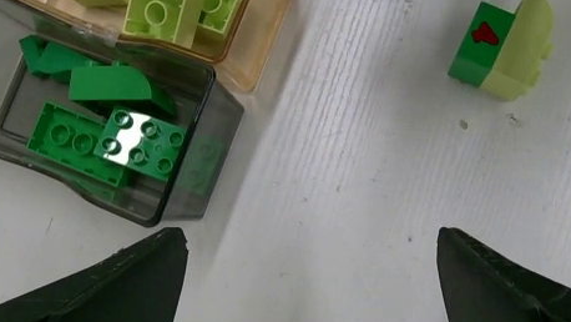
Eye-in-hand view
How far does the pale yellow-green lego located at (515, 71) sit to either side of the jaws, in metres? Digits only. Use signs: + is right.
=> +0.100
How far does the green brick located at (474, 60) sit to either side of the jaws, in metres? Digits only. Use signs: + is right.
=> +0.080
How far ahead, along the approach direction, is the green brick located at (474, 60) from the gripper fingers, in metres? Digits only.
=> 0.120
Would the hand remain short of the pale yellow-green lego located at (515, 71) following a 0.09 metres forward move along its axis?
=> Yes
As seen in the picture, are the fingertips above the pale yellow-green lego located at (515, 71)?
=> No
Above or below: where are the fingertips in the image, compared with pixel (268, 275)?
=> Above
